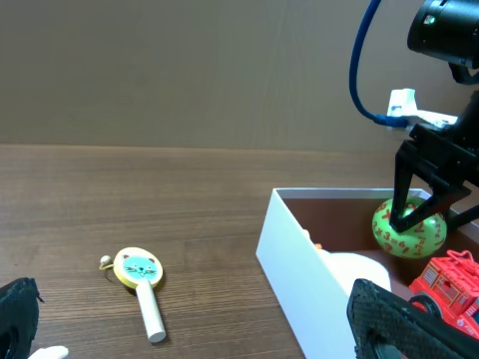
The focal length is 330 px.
* **the ball left/right of gripper:** Right.
* **distance, fingertips to the yellow disc at <138, 265>:** 9.4 in.
* **remaining stroke from the gripper tips to the ball:** 7.5 in.
